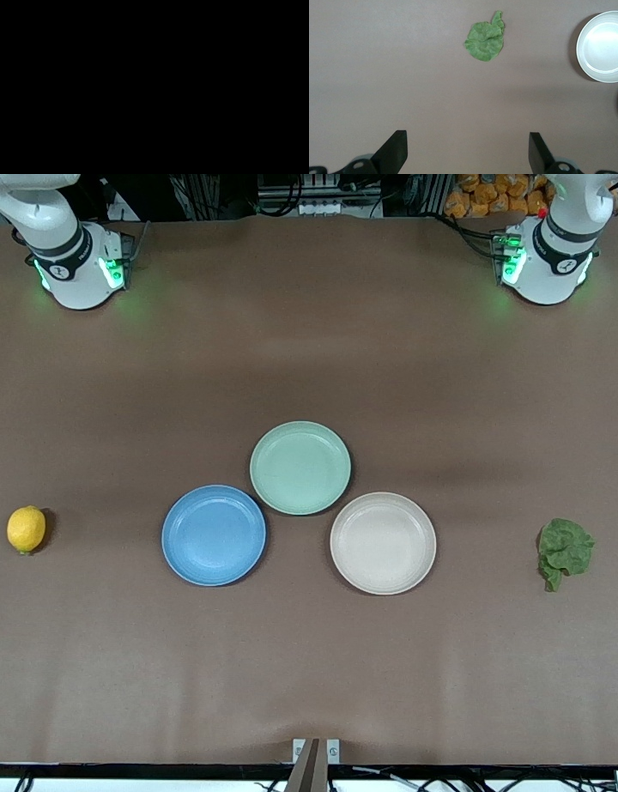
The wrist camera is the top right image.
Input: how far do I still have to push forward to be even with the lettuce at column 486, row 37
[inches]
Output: 16.9 inches
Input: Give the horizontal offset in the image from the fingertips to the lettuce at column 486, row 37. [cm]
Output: right: 2.2 centimeters
